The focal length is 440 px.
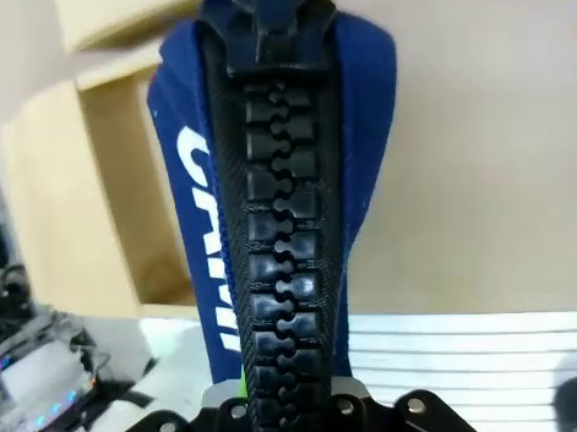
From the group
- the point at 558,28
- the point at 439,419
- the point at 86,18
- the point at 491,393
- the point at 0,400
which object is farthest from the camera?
the point at 0,400

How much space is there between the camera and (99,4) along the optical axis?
0.33 metres

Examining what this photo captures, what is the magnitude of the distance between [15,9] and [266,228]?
0.61 metres

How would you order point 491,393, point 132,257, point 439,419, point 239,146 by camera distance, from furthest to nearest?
point 491,393, point 132,257, point 439,419, point 239,146

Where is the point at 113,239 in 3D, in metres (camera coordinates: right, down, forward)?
(-0.165, 0.021, 0.400)

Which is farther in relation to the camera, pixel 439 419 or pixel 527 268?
pixel 527 268

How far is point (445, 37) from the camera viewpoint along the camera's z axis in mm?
325

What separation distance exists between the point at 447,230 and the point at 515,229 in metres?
0.06

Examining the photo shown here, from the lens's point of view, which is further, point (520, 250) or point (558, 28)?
point (520, 250)

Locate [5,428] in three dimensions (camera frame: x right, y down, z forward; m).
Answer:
(-1.305, 0.978, 1.608)

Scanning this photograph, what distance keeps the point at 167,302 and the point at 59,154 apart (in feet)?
0.60

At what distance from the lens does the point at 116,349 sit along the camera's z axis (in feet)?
6.25

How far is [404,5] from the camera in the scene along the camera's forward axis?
1.079 ft

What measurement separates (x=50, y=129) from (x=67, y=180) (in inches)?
2.17

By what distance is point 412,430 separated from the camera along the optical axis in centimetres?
9.8

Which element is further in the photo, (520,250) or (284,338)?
(520,250)

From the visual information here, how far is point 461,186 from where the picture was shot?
35.5 cm

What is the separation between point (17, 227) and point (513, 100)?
558mm

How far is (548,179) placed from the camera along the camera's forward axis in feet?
1.06

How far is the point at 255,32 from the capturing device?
0.07m

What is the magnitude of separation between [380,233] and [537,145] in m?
0.16

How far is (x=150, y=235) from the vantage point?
43.9cm

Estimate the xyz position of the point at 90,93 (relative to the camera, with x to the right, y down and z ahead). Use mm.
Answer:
(-184, -118, 382)
